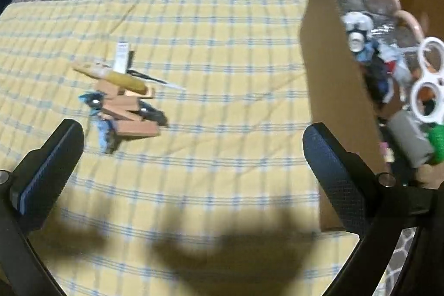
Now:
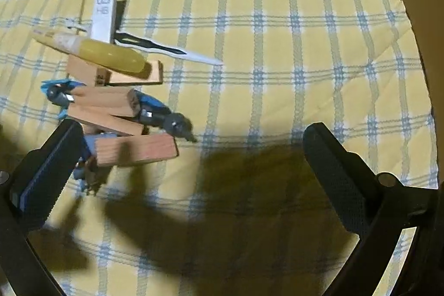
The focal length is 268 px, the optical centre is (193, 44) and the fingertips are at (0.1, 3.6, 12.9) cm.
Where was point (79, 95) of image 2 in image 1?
[109, 99]
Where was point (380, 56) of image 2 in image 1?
[279, 89]
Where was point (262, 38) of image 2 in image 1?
[208, 77]
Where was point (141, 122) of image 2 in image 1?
[141, 115]
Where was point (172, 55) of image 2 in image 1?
[159, 84]
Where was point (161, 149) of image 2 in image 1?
[150, 129]
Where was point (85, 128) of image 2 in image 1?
[109, 116]
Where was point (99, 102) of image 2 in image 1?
[120, 103]
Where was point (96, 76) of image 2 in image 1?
[118, 91]
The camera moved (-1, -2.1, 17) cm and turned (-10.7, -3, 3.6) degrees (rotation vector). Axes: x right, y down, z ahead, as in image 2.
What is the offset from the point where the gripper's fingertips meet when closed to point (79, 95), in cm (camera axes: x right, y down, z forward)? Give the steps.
In image 1: (109, 99)
Lens distortion: significant, but it mostly cancels in the depth
Corrected for the turn = (109, 99) rotated by (10.7, 3, -3.6) degrees = (128, 52)
Parallax in x = 128 - 79 = 49 px
Pixels from centre = 128 - 193 = -65 px
Depth = (focal length * move right - pixels from centre * move ahead) / parallax = (268 * (-1) - (-65) * 17) / 49 = (-268 - (-1105)) / 49 = 837 / 49 = 17.1 cm
Right of the camera ~ -7.8 cm
Down from the camera ~ 3.5 cm
Offset = (right, down, depth) - fingertips = (-7.8, 3.5, 17.1) - (0.1, 3.6, 12.9) = (-7.9, -0.1, 4.2) cm
Between the fingers? no
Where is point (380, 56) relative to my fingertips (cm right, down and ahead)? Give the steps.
In image 1: (279, 89)
Lens distortion: too large to triangulate
Depth by eye ~ 16.6 cm
Right of the camera ~ 14.2 cm
Down from the camera ~ 0.9 cm
Offset = (right, down, depth) - fingertips = (14.2, 0.9, 16.6) - (0.1, 3.6, 12.9) = (14.1, -2.7, 3.7) cm
Between the fingers? no
